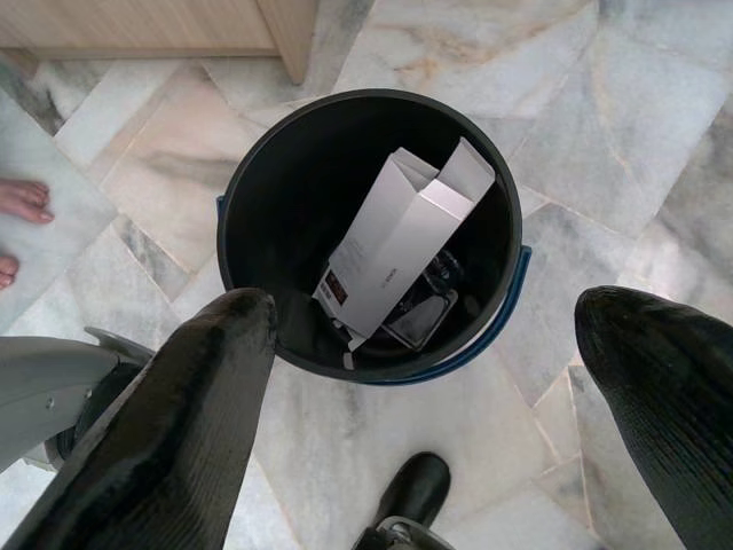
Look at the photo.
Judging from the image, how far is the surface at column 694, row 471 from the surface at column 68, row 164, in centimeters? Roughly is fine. 101cm
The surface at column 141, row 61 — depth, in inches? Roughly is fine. Roughly 35in from the viewpoint.
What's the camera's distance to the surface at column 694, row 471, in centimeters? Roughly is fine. Its depth is about 7cm.
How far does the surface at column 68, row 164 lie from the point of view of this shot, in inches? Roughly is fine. About 34in from the camera.
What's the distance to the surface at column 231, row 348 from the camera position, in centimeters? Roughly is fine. Depth: 7cm.
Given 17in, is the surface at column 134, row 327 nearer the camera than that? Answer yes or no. no
